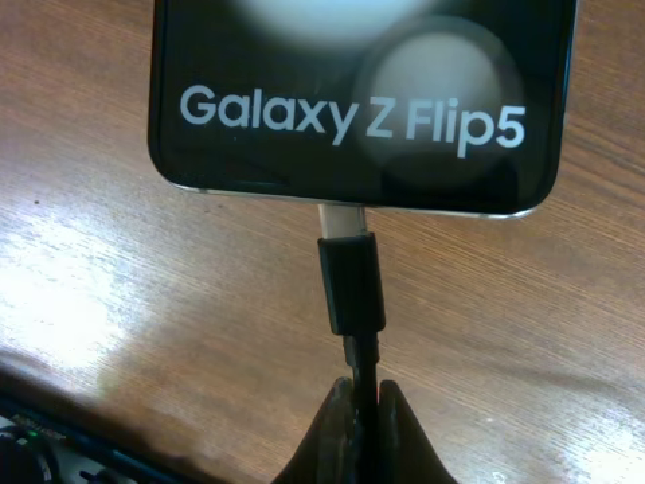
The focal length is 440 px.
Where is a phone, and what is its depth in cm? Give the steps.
Location: (378, 102)
Edge pixels: (151, 108), (563, 108)
Apparent size = 563 − 151 = 412 px
Physical size ≈ 7.0 cm
Depth = focal length × physical size / apparent size = 440 × 7.0 / 412 = 7.5 cm
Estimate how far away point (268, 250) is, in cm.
32.0
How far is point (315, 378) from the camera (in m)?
0.326
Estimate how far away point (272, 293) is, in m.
0.323
